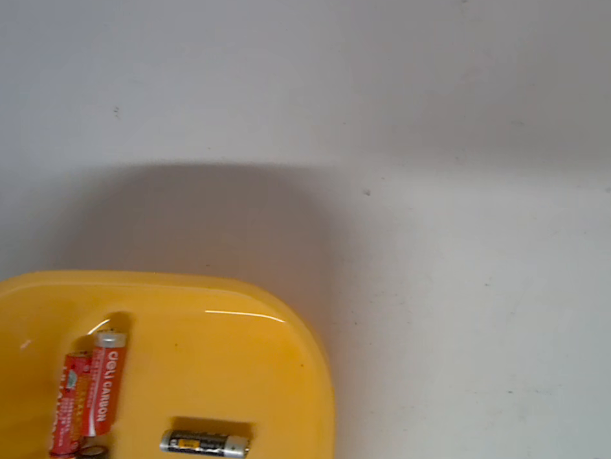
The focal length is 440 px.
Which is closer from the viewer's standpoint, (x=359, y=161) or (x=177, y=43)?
(x=359, y=161)

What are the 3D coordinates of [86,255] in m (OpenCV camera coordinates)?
(-0.115, 0.014, 0.266)

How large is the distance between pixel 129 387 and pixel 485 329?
19.1cm

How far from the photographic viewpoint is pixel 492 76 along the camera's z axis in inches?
9.23

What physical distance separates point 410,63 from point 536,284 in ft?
0.445

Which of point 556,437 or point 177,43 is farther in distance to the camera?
point 177,43

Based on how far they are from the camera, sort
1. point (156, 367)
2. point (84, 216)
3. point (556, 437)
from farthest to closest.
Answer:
point (84, 216) → point (156, 367) → point (556, 437)

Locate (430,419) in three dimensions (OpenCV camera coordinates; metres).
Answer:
(0.066, 0.093, 0.217)

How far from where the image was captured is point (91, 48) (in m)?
0.285

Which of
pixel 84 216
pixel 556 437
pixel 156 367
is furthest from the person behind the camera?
pixel 84 216

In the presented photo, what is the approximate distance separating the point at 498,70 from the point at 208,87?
6.53 inches

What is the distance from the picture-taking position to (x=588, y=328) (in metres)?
0.206

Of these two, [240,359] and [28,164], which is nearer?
[240,359]

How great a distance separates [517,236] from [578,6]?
133 mm

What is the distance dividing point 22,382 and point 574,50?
0.330m

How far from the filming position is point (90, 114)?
278 mm

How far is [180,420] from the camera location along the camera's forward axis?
9.53 inches

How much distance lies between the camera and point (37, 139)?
282mm

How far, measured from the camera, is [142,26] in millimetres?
281

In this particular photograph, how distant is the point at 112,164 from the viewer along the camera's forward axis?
0.890 ft

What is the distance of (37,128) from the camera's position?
0.283 metres

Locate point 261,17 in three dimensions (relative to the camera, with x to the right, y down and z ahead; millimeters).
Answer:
(-23, -115, 267)

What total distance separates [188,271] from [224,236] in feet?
0.086
